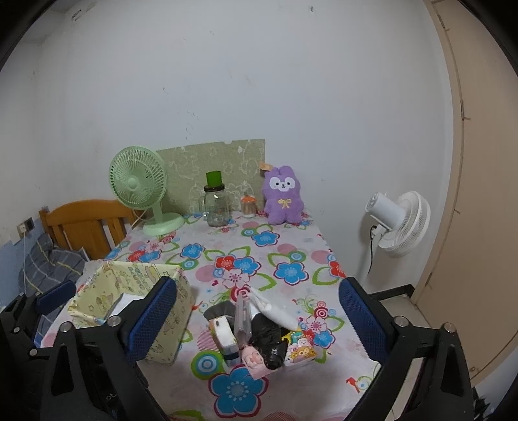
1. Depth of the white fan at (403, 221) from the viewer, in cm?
About 61.3 cm.
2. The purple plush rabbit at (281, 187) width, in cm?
About 12.2 cm.
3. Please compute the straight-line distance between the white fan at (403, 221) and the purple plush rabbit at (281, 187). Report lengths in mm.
About 494 mm.
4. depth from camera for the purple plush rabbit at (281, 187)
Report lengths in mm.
About 679 mm.
